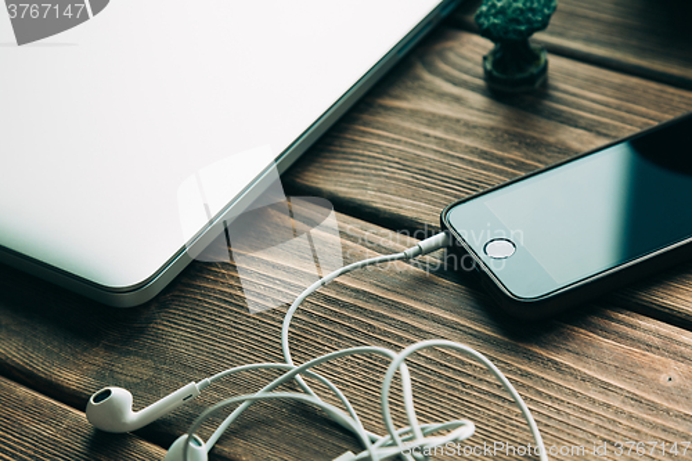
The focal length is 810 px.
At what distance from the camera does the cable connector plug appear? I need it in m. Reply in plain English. Its depth is about 0.280 meters.
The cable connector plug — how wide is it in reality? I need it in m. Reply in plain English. My estimate is 0.005 meters.
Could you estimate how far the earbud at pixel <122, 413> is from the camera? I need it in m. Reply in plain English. Maybe 0.242 meters.
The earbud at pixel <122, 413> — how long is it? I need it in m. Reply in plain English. My estimate is 0.036 meters.
